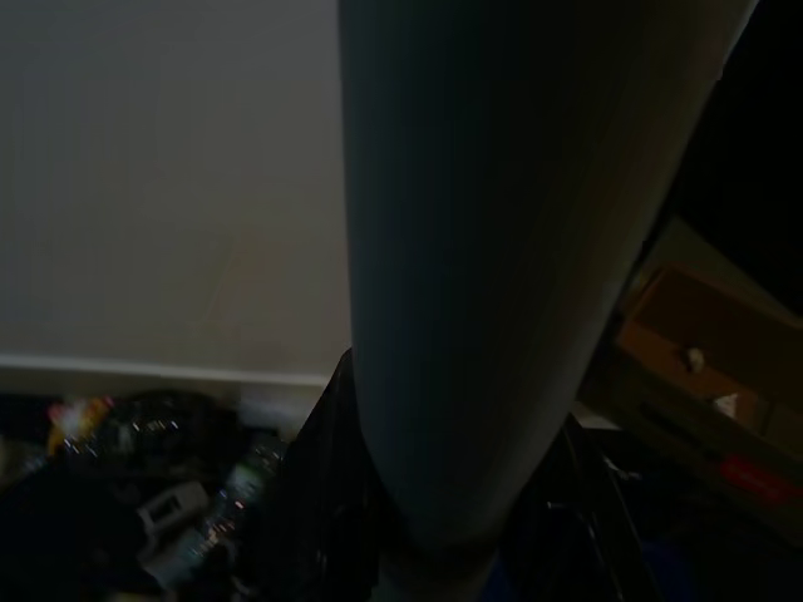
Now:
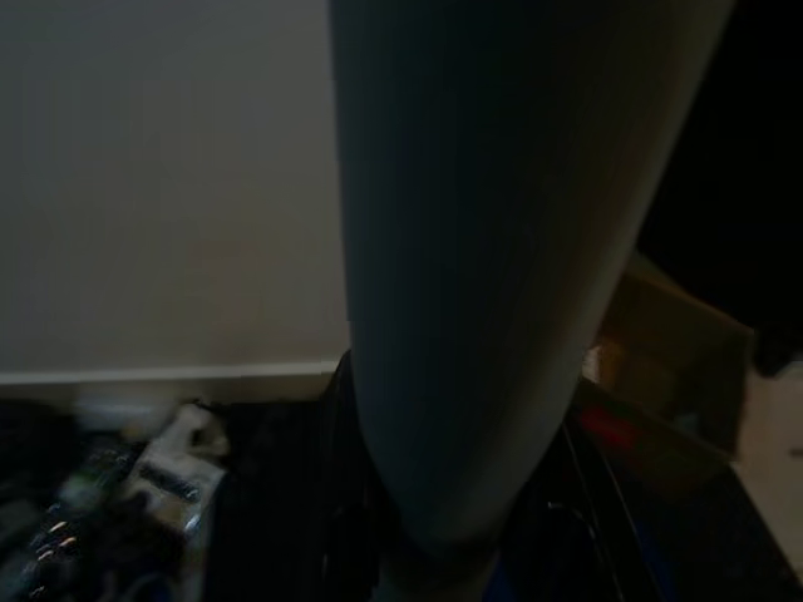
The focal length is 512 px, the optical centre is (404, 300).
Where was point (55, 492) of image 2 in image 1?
[225, 479]
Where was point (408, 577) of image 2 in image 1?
on the gripper
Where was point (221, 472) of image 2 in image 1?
hidden
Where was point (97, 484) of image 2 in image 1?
[258, 477]
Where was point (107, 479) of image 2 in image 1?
[265, 473]
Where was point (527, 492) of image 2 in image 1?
on the gripper
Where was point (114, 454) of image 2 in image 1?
[272, 451]
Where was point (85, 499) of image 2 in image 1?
[249, 489]
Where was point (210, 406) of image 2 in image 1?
hidden
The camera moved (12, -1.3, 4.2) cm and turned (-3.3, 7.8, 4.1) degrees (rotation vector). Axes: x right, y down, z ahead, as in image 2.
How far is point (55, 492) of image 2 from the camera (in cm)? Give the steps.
Same point in image 1: (225, 479)
Lens distortion: small
Without the rotation = (225, 479) rotated by (3.3, -7.8, -4.1) degrees = (160, 471)
Shift in x = 160 − 55 = 105 px
Pixels from centre = 160 − 404 = -244 px
Depth = (focal length × move right − pixels from centre × move ahead) / shift = (512 × 12 − (-244) × 4.2) / 105 = (6144 − (-1024.8)) / 105 = 7168.8 / 105 = 68.3 cm
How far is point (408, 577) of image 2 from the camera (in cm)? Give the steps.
Same point in image 1: it moves with the camera, so can't triangulate
Depth ≈ 7.6 cm
